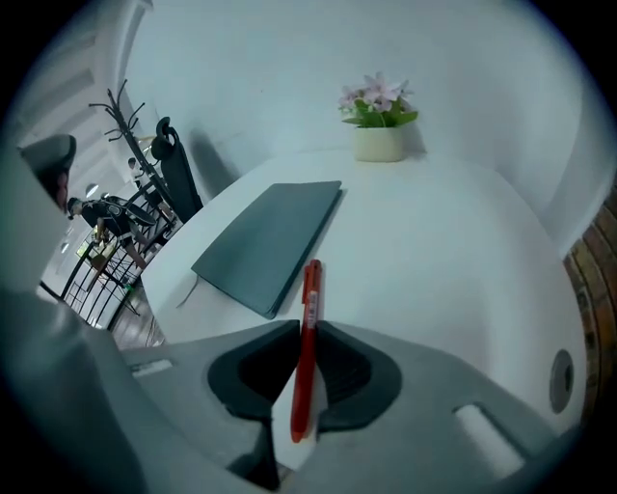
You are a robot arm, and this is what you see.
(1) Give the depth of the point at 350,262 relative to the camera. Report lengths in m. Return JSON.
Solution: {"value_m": 0.143}
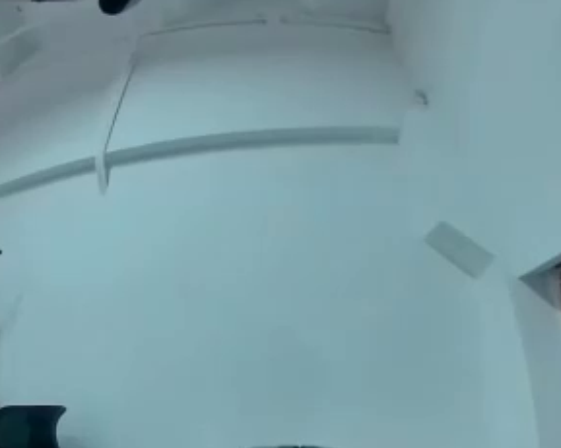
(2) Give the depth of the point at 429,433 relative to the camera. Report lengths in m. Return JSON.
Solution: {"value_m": 0.666}
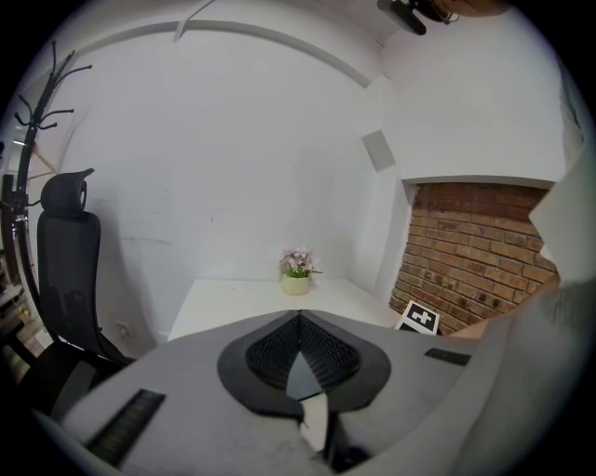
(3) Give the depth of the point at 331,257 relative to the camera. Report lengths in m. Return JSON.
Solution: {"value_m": 0.778}
